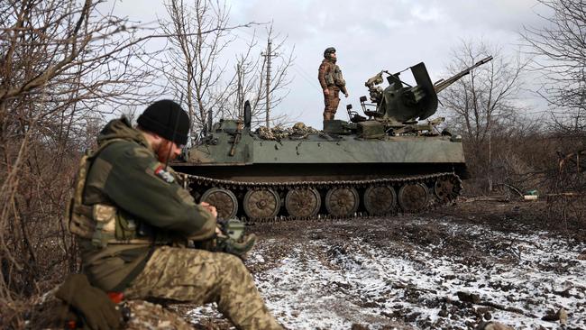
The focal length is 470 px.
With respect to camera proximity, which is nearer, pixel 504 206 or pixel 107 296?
pixel 107 296

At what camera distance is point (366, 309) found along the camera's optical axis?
4430 millimetres

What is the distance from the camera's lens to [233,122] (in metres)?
10.8

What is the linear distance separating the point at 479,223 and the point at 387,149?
9.70ft

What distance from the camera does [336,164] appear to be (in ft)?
36.7

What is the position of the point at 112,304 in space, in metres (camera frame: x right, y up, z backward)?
(-0.96, -0.74, -2.47)

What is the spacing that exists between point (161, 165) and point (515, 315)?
3.36 metres

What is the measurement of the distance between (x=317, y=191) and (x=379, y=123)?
2.38 metres

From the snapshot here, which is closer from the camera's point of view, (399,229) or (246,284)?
(246,284)

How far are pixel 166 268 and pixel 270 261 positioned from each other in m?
3.86

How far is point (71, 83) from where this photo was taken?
11.7 ft

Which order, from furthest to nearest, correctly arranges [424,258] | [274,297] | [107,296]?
1. [424,258]
2. [274,297]
3. [107,296]

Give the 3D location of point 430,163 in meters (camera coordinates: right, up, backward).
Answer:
(3.43, 0.03, -11.62)

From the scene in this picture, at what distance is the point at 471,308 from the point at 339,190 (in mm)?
6919

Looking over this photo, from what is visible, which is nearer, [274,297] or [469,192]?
[274,297]

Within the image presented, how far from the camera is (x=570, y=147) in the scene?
841cm

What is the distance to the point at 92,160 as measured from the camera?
2650 millimetres

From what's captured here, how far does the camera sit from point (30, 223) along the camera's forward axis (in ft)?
12.6

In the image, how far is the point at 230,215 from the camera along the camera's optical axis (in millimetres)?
10227

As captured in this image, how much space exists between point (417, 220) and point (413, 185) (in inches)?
67.1

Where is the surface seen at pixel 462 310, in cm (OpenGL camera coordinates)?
(154, -133, -425)

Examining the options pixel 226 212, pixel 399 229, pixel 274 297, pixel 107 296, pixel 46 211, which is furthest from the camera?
pixel 226 212

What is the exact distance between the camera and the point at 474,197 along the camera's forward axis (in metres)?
16.5
